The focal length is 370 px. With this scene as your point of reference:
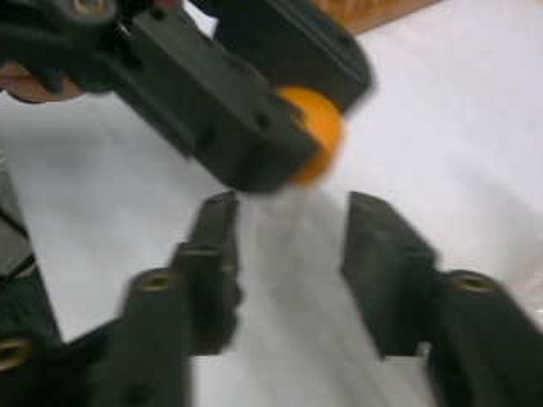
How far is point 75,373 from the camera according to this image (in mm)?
63

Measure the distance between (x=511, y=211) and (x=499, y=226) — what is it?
1.6cm

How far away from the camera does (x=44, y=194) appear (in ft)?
0.807

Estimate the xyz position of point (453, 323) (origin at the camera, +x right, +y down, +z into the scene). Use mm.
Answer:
(31, 20, 64)

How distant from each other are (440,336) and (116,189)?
22.8cm

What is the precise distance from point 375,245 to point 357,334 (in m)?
0.126

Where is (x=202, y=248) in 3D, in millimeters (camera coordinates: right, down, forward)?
(-15, 10, 80)

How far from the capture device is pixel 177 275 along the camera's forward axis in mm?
74

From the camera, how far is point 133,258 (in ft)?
0.718

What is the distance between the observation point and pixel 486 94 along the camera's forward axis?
30.0 cm

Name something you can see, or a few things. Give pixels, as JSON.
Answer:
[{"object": "cap", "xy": [313, 131]}]

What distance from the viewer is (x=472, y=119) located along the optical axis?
0.933ft

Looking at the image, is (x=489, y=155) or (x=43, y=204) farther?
(x=489, y=155)

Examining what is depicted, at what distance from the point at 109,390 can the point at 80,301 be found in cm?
18.0

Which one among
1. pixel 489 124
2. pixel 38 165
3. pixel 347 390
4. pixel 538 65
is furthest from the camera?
pixel 538 65

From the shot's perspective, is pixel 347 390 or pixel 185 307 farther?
pixel 347 390

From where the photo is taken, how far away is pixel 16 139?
10.83 inches

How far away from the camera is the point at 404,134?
0.908 feet
